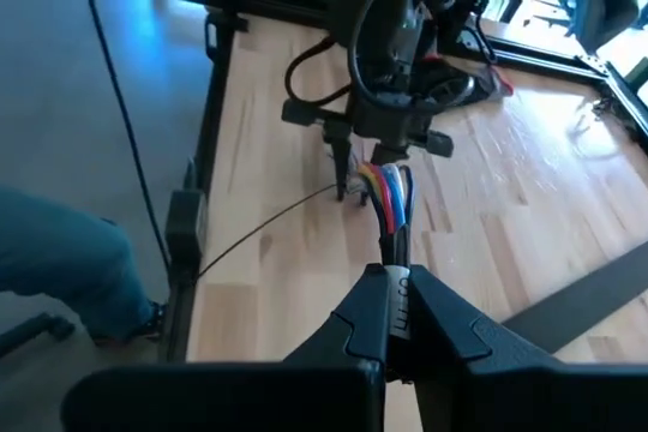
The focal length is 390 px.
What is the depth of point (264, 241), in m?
0.387
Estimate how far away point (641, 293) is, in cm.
48.4
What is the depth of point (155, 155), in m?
1.348
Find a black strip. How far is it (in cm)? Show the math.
Pixel: (564, 316)
Edge pixels: (587, 275), (610, 314)
Size in the image = √((610 - 587)² + (314 - 275)²) = 45 px
True size ≈ 5.0 cm
Depth = focal length × true size / size in the image = 390 × 5.0 / 45 = 43.3 cm
